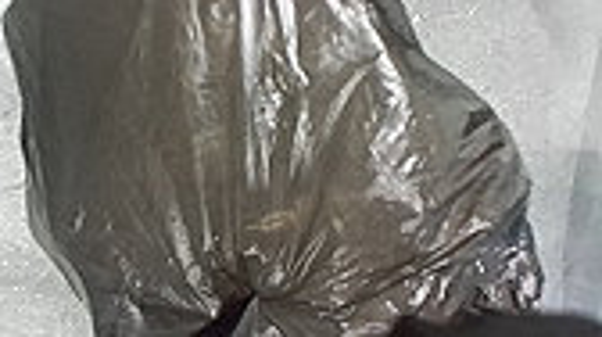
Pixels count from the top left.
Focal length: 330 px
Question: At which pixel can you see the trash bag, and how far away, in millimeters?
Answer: [295, 163], 123mm

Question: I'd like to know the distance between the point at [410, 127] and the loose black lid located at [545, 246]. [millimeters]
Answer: no loose black lid in this image

